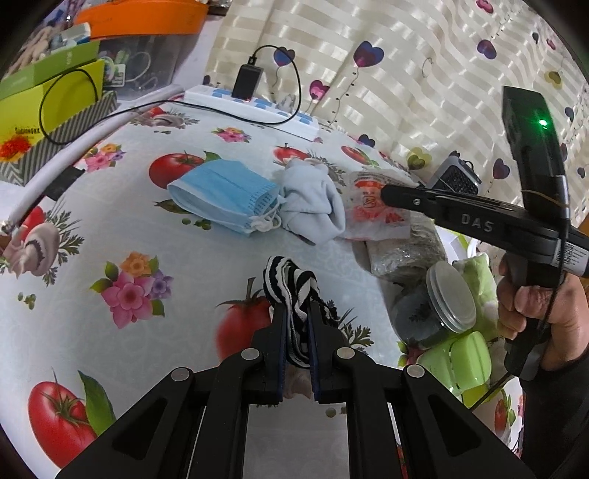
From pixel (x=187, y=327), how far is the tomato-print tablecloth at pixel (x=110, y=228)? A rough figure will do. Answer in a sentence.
I'd say 103 millimetres.

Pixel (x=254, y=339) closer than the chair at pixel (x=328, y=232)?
I don't see any chair in this image.

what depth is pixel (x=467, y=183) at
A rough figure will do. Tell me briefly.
Somewhere near 385 millimetres.

